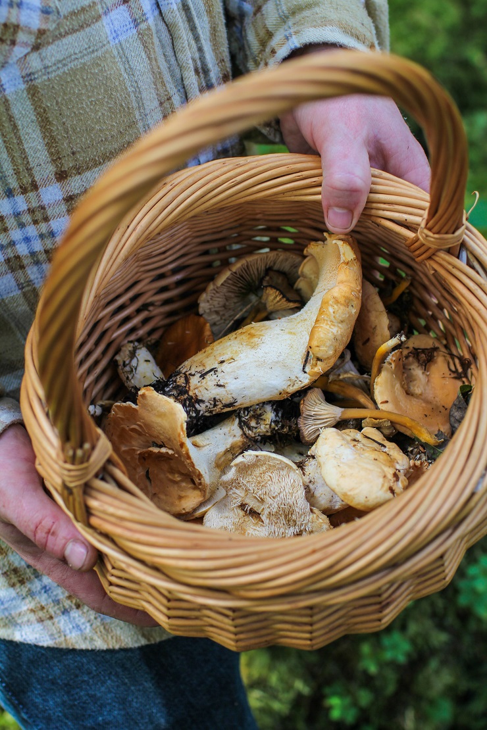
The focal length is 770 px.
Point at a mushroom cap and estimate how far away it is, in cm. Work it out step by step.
Position in the image: (171, 451)
Edges: (109, 415), (218, 477)
Span in the image = √((218 - 109)² + (477 - 415)²) = 125 px
True span ≈ 7.1 cm
Distance = focal length × true span / span in the image = 770 × 7.1 / 125 = 43.7 cm
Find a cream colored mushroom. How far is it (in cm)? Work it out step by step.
Position in the image: (279, 342)
Edges: (188, 411), (360, 275)
Span in the image = √((360 - 188)² + (411 - 275)²) = 219 px
True span ≈ 12.7 cm
Distance = focal length × true span / span in the image = 770 × 12.7 / 219 = 44.7 cm
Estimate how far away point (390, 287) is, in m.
0.507
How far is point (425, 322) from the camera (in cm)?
50.2
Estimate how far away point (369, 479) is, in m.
0.379
